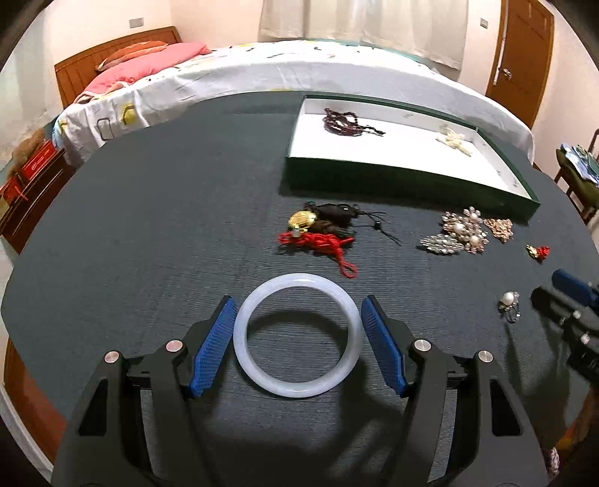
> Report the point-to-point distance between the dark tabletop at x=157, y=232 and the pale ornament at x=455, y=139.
43.7 centimeters
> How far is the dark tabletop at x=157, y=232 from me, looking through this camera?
18.4 centimeters
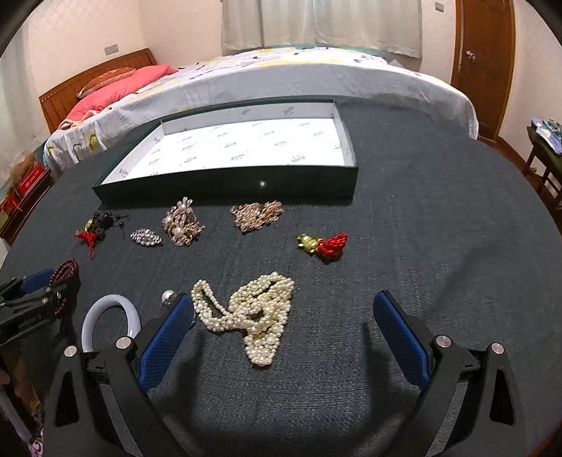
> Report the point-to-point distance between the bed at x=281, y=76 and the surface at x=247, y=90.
9.6 centimeters
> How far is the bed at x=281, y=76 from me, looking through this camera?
47.5 centimeters
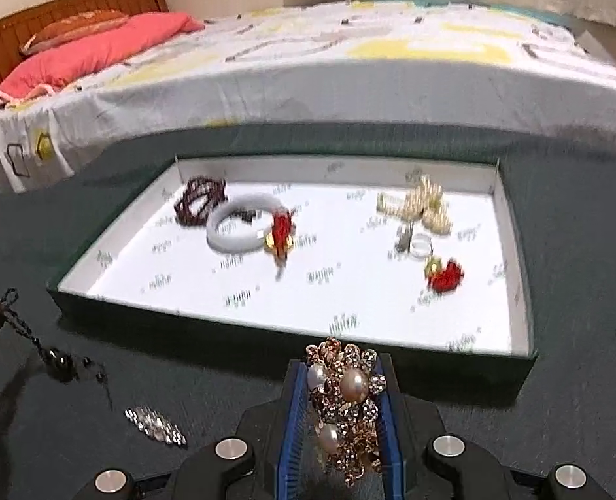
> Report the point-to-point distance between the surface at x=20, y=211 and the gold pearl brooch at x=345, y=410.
57.9 centimeters
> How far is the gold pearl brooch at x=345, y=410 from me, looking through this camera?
11.1 centimeters
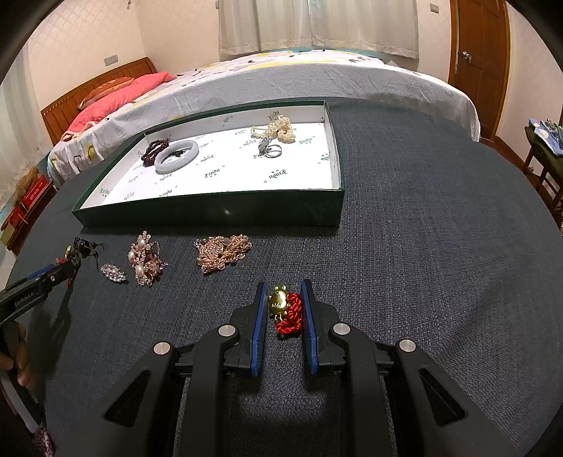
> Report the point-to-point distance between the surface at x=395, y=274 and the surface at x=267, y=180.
14.1 centimeters
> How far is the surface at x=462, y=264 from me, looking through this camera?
12.2 centimeters
